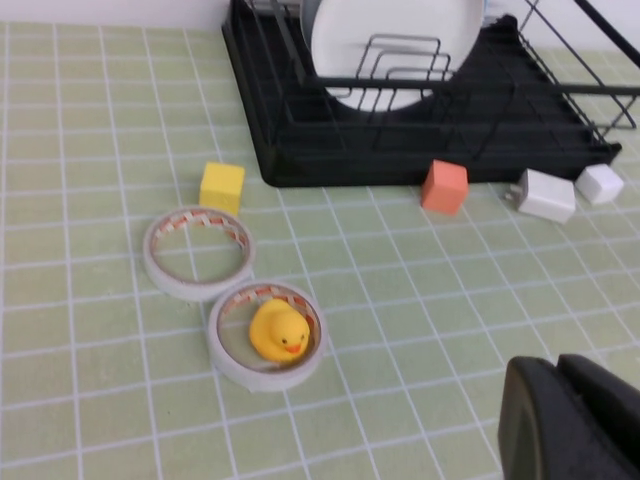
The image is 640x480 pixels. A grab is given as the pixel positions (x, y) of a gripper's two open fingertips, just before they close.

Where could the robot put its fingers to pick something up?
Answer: [[236, 325], [338, 351]]

